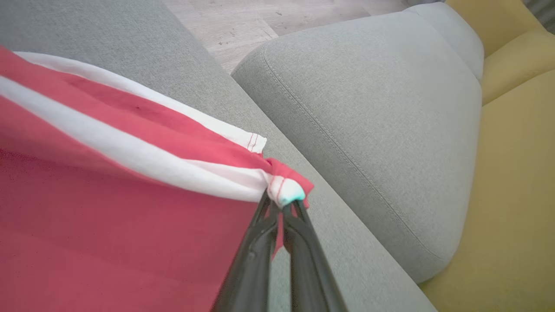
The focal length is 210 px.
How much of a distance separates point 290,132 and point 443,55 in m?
0.781

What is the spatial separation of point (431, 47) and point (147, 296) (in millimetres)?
996

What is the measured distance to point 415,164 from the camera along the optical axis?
0.389 meters

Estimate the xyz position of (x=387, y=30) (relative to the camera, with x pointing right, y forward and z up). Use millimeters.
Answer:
(320, 608, 416)

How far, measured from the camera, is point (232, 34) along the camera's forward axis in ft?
2.831

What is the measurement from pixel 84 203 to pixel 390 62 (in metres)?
0.610

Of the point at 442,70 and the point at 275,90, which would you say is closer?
the point at 275,90

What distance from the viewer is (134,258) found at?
5.54 inches

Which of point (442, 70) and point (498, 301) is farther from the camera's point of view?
point (442, 70)

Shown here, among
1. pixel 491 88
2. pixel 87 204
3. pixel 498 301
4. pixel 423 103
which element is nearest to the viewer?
pixel 87 204

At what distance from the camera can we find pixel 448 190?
41.5cm

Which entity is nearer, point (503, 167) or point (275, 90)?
point (275, 90)

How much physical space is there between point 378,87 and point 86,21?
17.92 inches

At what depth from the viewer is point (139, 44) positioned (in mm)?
219

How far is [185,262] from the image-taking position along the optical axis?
0.147 metres

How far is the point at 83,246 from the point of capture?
0.434 ft

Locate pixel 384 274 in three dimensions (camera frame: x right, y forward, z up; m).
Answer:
(0.127, 0.251, -0.121)

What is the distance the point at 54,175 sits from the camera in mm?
135

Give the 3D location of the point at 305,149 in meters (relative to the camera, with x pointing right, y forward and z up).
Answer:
(0.048, 0.377, 0.043)

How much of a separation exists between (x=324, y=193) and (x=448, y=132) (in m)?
0.443

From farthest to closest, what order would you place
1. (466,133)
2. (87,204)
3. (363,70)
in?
(466,133), (363,70), (87,204)

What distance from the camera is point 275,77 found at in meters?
0.367

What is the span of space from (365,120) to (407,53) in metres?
0.372
